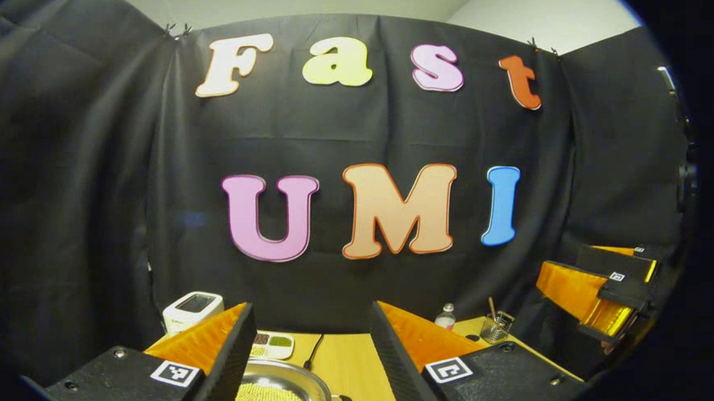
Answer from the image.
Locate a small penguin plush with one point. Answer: This photo doesn't show any small penguin plush.
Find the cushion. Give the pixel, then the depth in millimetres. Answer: No cushion in view, so I can't say.
